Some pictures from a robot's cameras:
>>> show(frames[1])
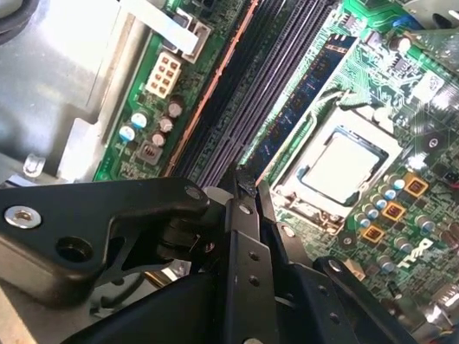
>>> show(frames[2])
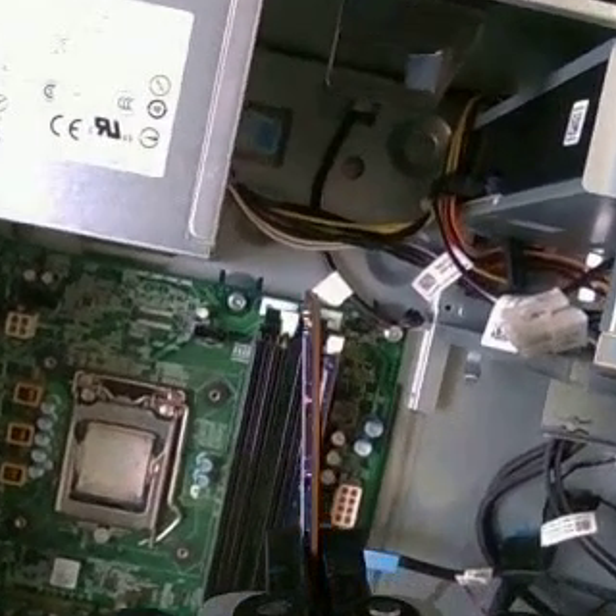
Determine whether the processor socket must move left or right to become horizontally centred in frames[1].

left

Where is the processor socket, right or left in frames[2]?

left

